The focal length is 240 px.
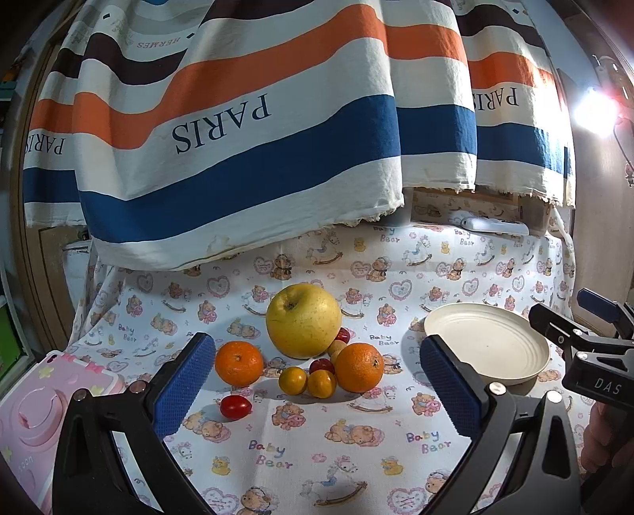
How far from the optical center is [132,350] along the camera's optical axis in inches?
10.82

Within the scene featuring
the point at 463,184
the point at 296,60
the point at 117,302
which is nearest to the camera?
the point at 296,60

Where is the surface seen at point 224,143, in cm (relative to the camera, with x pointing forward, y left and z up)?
(23.9, 10.3, 13.8)

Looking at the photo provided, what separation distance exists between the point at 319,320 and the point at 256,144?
20.1 cm

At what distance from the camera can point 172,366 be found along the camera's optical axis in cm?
7.6

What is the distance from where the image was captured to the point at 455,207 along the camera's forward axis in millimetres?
428

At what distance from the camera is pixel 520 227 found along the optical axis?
30.5 cm

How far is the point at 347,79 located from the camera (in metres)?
0.187

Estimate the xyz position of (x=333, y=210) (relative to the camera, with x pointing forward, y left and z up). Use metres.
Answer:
(0.229, -0.017, 0.051)

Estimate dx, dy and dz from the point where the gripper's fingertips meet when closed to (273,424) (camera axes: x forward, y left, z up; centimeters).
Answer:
(4.8, 3.7, -10.6)

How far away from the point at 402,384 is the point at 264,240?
0.213 meters

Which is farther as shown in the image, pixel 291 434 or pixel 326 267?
pixel 326 267

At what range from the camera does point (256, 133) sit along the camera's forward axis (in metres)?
0.235

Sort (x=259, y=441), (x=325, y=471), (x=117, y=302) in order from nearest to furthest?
(x=325, y=471)
(x=259, y=441)
(x=117, y=302)

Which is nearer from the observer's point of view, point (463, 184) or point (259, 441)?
point (259, 441)

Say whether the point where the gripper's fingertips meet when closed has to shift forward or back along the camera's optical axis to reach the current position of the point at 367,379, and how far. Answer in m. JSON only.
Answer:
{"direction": "forward", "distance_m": 0.071}

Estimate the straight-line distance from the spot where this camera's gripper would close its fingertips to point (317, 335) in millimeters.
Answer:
118

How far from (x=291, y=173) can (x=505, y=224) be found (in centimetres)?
34.9

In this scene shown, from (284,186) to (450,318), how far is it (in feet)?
0.992

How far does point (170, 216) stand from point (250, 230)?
0.103 m

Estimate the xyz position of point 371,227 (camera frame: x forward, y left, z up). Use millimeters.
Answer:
(319, -75, 50)

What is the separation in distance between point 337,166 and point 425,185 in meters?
0.131

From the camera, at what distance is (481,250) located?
12.74 inches

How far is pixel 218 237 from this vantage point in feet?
0.819

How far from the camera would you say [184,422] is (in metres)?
0.165

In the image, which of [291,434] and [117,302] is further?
[117,302]

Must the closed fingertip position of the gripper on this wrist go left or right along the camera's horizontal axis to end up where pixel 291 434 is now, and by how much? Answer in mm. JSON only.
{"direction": "left", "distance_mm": 20}
